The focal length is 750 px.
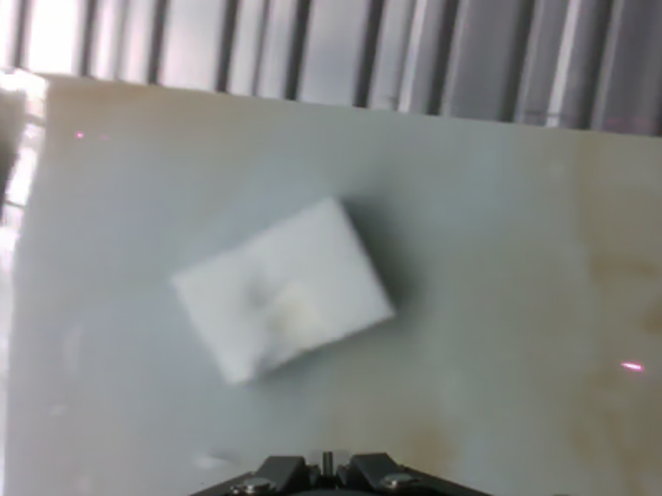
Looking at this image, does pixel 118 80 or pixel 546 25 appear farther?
pixel 118 80

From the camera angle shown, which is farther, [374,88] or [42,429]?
[42,429]

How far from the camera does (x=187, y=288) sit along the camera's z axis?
404 mm

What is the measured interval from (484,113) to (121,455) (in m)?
0.29

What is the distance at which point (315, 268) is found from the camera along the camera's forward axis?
39.4 cm

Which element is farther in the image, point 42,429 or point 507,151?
point 42,429

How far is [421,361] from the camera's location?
16.39 inches

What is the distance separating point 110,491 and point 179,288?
140 mm

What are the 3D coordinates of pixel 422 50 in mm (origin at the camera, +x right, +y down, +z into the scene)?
(50, -108, 409)

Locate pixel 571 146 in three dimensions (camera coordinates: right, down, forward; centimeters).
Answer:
(12.9, -5.4, 40.0)

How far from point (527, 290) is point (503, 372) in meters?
0.05

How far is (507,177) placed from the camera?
0.41 metres

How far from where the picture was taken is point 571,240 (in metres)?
0.40

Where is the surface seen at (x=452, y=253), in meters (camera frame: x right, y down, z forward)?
(0.067, 0.003, 0.411)

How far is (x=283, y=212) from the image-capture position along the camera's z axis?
42.2 centimetres

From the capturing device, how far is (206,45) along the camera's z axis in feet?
1.39

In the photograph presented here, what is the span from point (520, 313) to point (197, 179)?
0.20m

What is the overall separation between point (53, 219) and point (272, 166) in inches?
5.23

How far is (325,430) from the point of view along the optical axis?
1.398 ft

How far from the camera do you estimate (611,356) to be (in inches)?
15.84

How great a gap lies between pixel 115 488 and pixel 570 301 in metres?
0.29
